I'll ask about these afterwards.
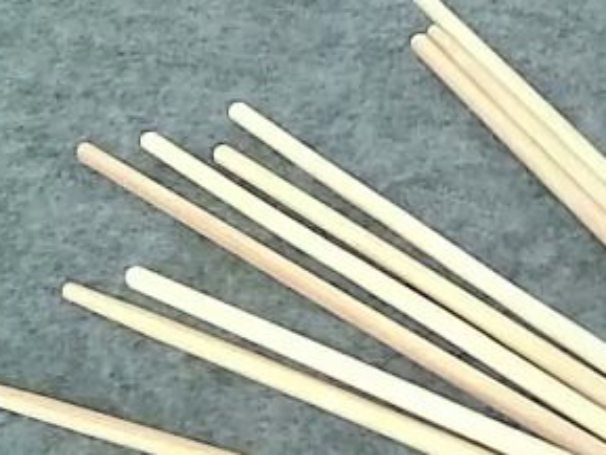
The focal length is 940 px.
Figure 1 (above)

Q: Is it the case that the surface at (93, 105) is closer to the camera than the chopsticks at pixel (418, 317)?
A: no
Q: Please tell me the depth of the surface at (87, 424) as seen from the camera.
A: about 21.0 cm
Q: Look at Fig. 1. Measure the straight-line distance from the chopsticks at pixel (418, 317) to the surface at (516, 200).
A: about 4.2 cm
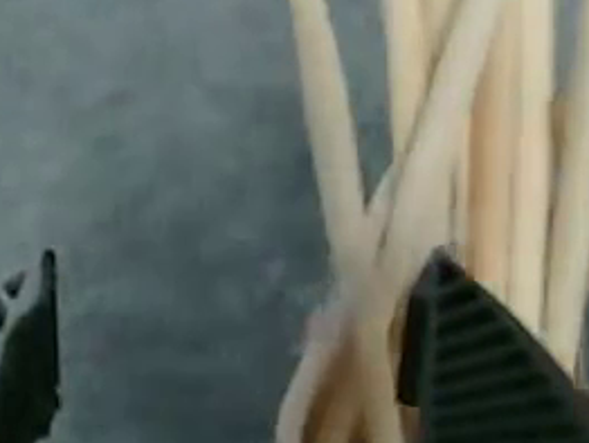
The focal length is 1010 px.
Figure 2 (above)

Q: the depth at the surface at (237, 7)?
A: about 40.5 cm
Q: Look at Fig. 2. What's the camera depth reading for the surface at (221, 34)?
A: about 39.5 cm
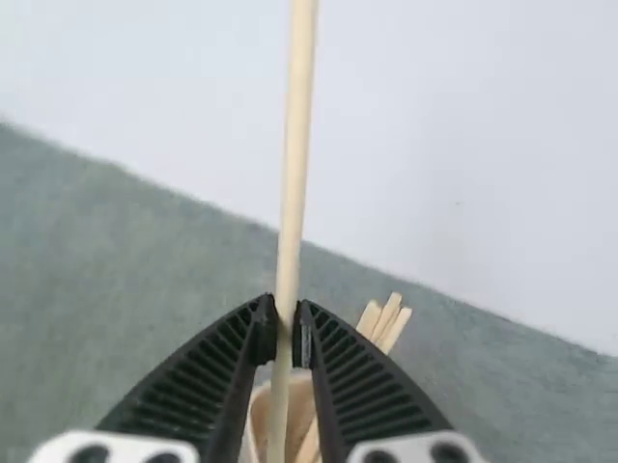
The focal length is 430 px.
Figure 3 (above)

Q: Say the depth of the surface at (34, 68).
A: about 48.8 cm
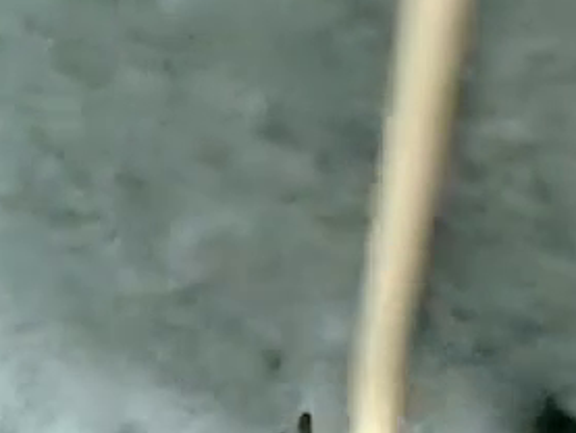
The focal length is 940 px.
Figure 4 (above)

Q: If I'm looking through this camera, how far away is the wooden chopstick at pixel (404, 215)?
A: about 11.8 cm
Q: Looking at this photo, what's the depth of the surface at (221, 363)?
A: about 12.8 cm
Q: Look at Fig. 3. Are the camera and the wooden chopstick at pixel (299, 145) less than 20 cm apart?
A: yes
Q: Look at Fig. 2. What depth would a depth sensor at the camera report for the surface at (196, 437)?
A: about 30.6 cm
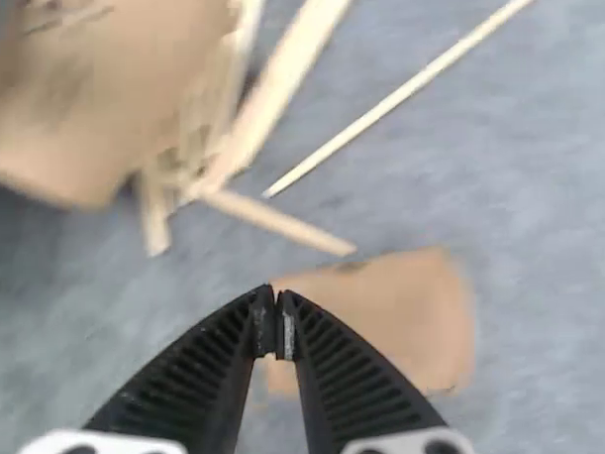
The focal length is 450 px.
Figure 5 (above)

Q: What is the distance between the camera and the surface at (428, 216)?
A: about 26.9 cm
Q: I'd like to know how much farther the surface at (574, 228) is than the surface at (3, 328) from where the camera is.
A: about 9.7 cm
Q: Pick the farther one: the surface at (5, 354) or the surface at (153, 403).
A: the surface at (5, 354)
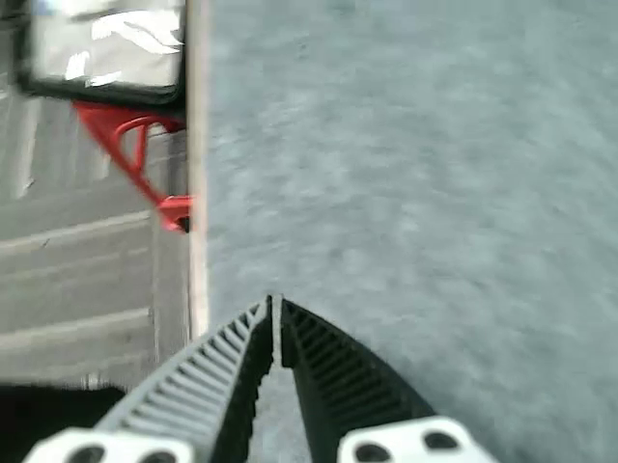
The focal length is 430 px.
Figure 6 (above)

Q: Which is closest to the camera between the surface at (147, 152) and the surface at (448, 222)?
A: the surface at (448, 222)
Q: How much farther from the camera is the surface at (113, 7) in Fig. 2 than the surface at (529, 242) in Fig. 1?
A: 17.3 cm
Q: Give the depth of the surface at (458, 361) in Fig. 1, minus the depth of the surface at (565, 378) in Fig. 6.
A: 6.1 cm
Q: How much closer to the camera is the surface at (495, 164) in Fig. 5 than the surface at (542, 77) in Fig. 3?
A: 7.5 cm
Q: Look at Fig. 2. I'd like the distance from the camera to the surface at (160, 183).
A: about 35.2 cm
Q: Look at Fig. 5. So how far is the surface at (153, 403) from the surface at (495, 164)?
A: about 25.5 cm
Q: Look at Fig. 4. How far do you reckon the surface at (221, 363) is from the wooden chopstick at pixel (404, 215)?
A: about 3.3 cm
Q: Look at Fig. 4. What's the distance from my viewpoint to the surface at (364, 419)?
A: about 12.4 cm
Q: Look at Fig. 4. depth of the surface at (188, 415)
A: about 13.1 cm
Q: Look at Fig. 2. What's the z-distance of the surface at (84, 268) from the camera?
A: about 32.9 cm
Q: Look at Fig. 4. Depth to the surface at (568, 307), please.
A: about 11.5 cm
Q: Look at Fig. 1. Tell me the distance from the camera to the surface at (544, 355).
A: about 19.8 cm
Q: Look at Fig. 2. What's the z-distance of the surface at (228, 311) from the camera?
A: about 33.0 cm
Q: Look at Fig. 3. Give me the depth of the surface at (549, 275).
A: about 47.7 cm
